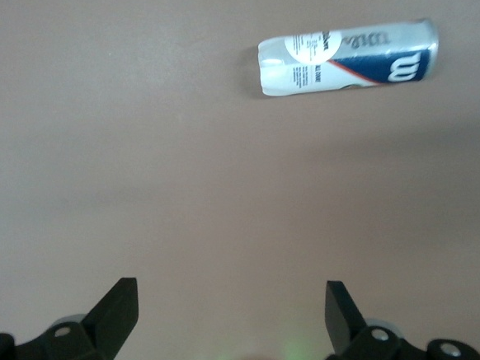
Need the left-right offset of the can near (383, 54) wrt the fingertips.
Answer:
0.167 m to the right
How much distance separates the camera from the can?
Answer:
0.382 m
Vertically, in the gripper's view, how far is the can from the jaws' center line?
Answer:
0.191 m up
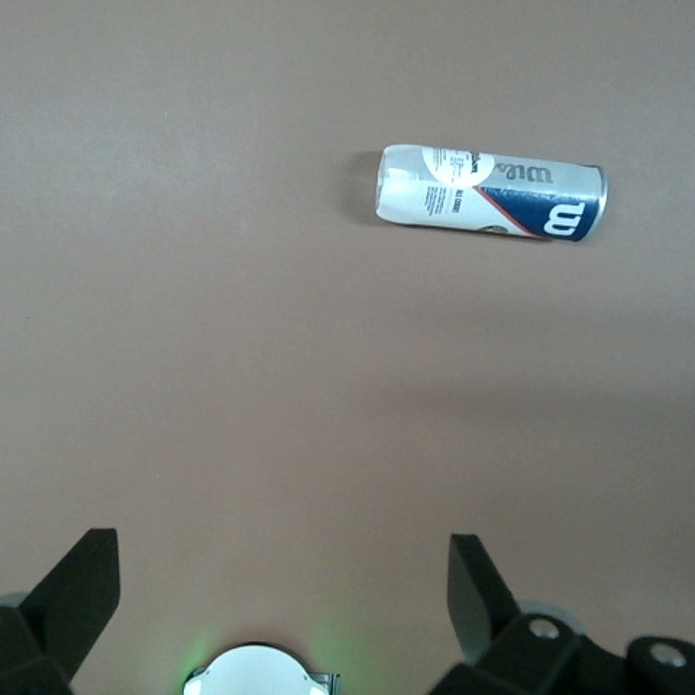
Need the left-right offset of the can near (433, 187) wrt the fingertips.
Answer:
0.116 m to the right
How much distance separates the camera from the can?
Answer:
0.526 m
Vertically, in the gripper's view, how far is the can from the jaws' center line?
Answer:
0.186 m up
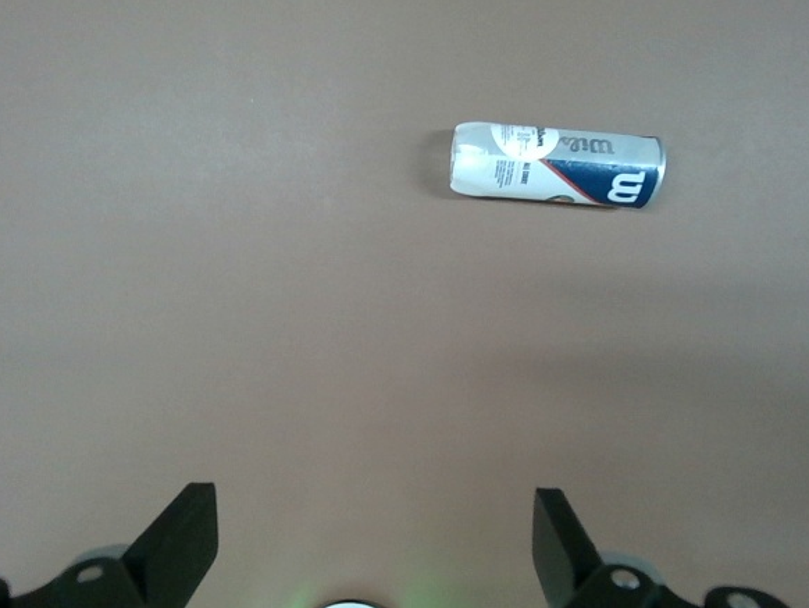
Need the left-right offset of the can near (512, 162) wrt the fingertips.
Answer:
0.112 m to the right
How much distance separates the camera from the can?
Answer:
0.540 m
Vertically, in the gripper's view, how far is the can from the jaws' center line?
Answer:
0.182 m up
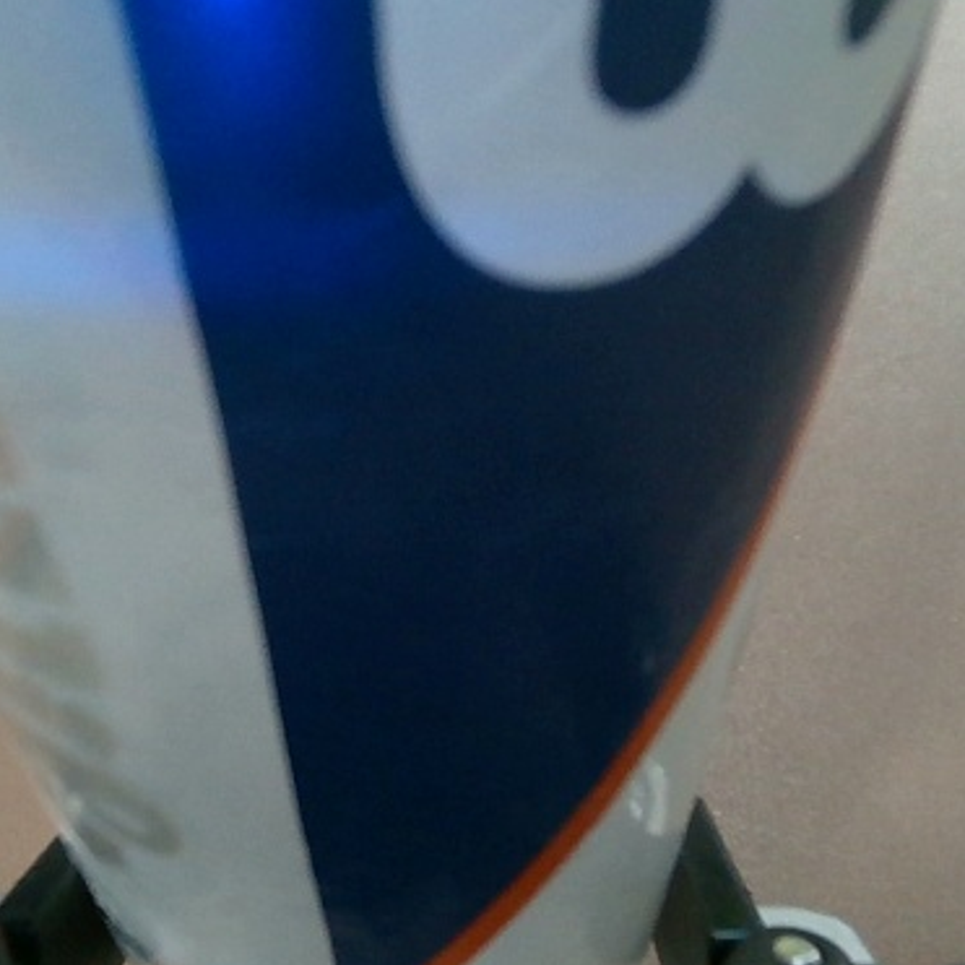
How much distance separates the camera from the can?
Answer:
0.060 m
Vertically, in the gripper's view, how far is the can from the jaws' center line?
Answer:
0.084 m up
